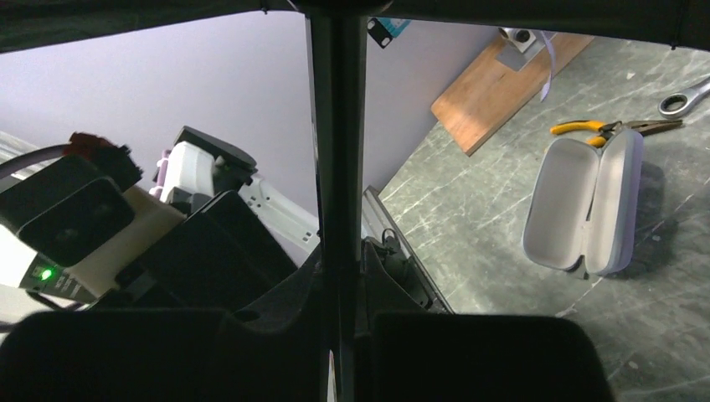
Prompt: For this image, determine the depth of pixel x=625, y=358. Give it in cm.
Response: ~38 centimeters

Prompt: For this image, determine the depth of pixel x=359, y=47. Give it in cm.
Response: ~8 centimeters

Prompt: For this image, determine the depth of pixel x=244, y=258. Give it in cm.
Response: ~21 centimeters

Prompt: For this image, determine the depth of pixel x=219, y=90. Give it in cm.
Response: ~73 centimeters

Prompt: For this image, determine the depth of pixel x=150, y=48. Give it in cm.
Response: ~66 centimeters

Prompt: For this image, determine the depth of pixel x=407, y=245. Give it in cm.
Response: ~73 centimeters

